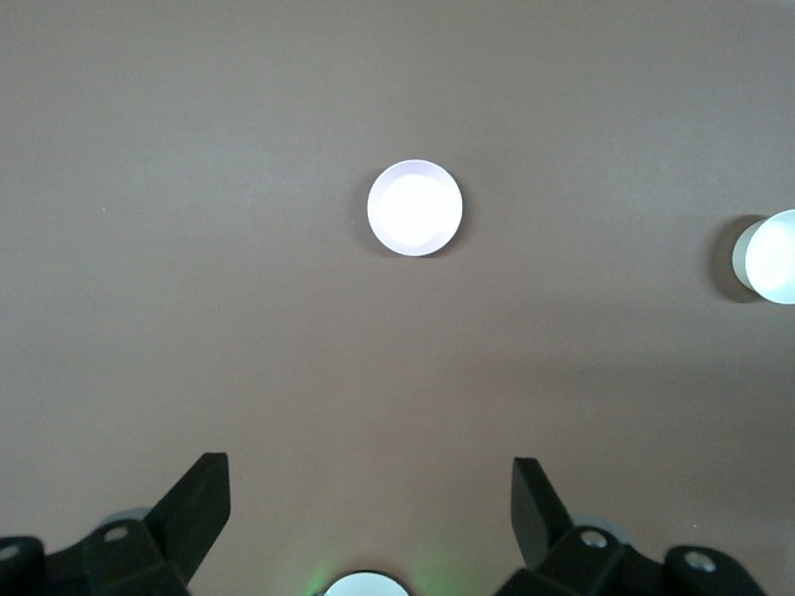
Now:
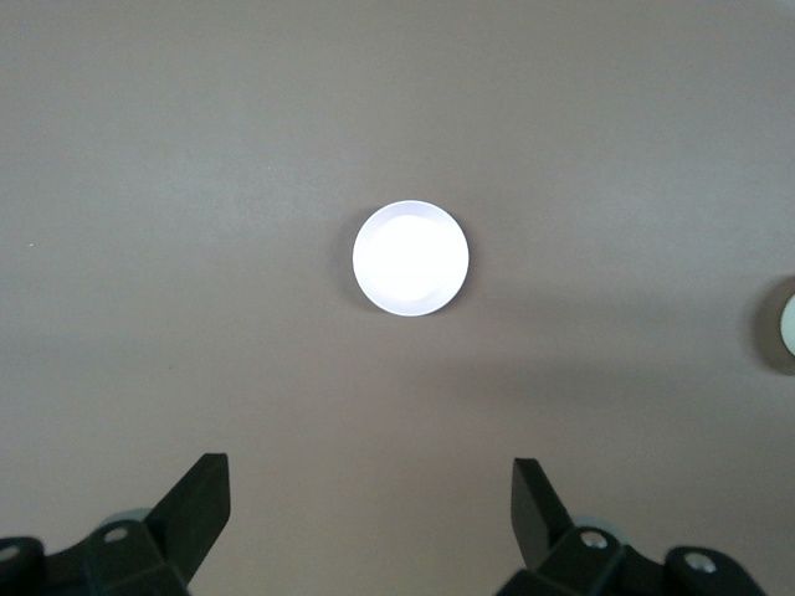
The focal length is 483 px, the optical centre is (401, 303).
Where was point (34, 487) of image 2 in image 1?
[111, 410]
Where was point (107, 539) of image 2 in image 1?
on the gripper
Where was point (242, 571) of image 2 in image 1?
[282, 479]
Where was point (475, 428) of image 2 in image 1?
[473, 353]
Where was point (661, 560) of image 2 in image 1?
on the gripper
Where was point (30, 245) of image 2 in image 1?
[103, 208]
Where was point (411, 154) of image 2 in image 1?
[414, 122]
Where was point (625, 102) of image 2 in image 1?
[593, 71]
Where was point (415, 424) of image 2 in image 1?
[423, 350]
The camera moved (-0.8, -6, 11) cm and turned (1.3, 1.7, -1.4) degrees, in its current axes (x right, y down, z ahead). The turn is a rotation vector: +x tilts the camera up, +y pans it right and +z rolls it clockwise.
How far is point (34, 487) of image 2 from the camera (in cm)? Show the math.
Match in image 1: (111, 410)
Lens distortion: small
Corrected for the turn = (111, 410) rotated by (-1.3, -1.7, 1.4) degrees = (87, 416)
Shift in y = 416 - 487 = -71 px
Pixels from centre = 416 - 303 = 113 px
Depth = (focal length * move down - pixels from centre * move ahead) / shift = (483 * (-6) - 113 * 11) / (-71) = (-2898 - 1243) / (-71) = -4141 / (-71) = 58.3 cm
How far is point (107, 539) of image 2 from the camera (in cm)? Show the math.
Match in image 1: it moves with the camera, so can't triangulate
Depth by eye ≈ 10.2 cm
